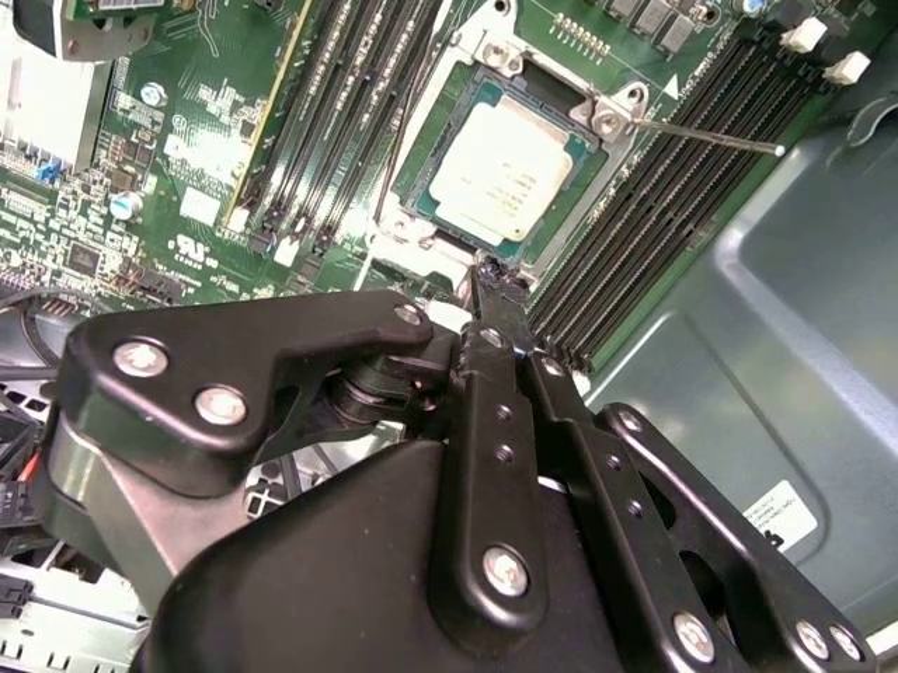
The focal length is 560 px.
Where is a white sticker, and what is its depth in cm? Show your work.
Pixel: (780, 515)
Opposite edges: (763, 495), (799, 538)
Span in pixels = √((799 − 763)² + (538 − 495)²) = 56 px
Real span ≈ 1.4 cm
Distance = focal length × real span / span in pixels = 560 × 1.4 / 56 = 14.0 cm
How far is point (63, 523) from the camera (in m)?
0.073
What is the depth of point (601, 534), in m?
0.081
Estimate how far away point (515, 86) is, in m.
0.190
